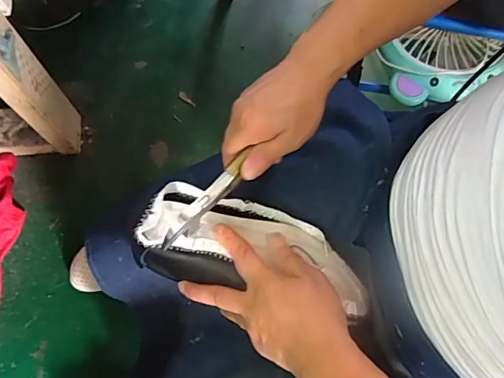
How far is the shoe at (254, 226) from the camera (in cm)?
43.9
